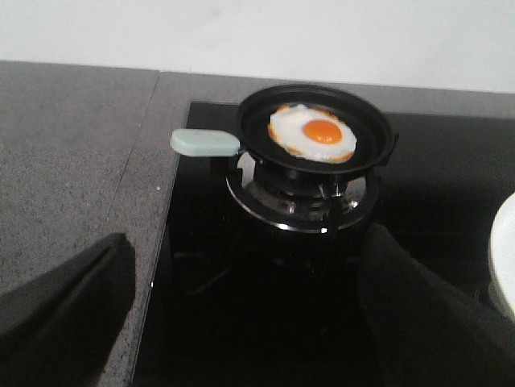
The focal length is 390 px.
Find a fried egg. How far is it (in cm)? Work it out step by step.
Location: (313, 133)
Edges: (270, 122), (355, 145)
Size in pixels = √((355 - 270)² + (145 - 122)²) = 88 px
Physical size ≈ 9.3 cm
Depth = focal length × physical size / size in pixels = 390 × 9.3 / 88 = 41.2 cm
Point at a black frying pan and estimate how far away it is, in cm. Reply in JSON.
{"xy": [258, 122], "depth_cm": 42.7}
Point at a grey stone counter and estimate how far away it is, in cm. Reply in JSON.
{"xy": [73, 161], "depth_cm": 46.6}
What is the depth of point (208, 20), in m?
0.605
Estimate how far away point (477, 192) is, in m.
0.470
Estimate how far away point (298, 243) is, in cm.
39.3
